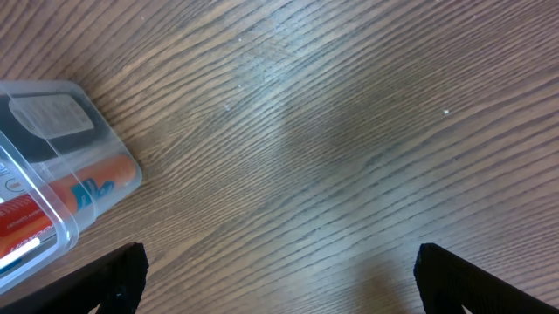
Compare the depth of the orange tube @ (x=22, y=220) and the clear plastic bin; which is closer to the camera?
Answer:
the orange tube
